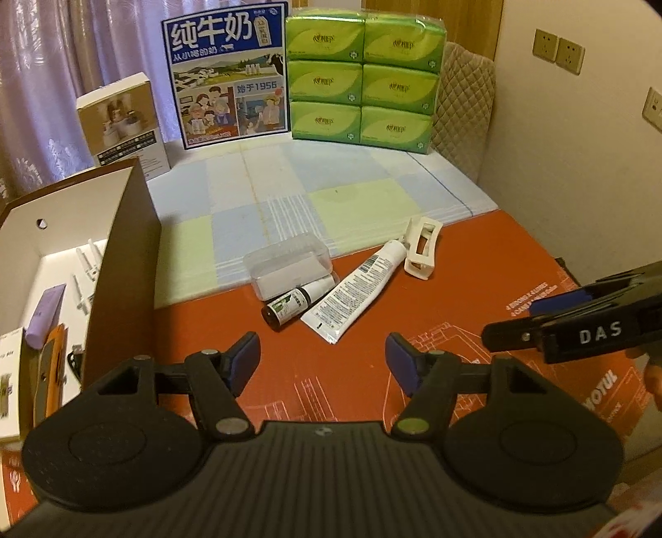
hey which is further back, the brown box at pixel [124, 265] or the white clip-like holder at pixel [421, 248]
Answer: The white clip-like holder is further.
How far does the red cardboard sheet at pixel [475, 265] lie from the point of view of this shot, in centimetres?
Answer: Approximately 36.5 cm.
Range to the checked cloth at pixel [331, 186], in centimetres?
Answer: It's about 46.8 cm away.
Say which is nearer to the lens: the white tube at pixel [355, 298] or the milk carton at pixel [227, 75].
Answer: The white tube is the nearer one.
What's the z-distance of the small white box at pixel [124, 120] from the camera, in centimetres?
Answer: Depth: 38.7 cm.
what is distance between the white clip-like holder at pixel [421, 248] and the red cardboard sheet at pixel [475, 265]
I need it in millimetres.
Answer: Approximately 83 mm.
